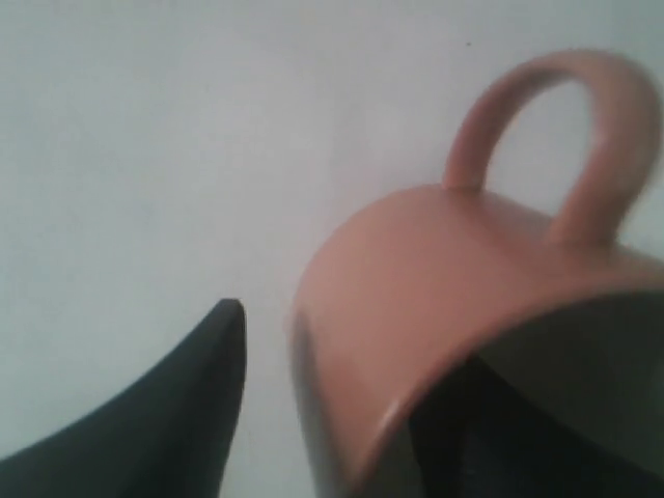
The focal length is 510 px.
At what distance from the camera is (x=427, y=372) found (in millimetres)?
99

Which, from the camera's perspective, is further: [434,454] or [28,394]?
[28,394]

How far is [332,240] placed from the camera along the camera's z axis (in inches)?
6.19

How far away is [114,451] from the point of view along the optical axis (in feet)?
0.217

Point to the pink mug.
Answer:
(436, 281)

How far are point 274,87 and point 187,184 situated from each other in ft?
0.128

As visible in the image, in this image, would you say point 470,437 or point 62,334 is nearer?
point 470,437

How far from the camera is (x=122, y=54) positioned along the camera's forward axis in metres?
0.147

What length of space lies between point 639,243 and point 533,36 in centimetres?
7.9

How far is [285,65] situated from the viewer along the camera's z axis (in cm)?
15.4

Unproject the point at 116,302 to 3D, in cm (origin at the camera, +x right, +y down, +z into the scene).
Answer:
(-6.3, 2.2, 15.2)

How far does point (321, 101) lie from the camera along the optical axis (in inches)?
6.18

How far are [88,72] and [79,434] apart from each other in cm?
10.9

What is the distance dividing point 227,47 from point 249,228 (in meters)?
0.054

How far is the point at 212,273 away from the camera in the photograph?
15.6 centimetres

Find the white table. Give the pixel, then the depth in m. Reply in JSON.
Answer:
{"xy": [157, 136], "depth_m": 0.150}

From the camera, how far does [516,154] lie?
169mm

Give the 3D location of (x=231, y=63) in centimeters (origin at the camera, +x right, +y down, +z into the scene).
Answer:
(-2.9, -4.8, 15.2)

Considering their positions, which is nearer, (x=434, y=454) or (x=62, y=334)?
(x=434, y=454)
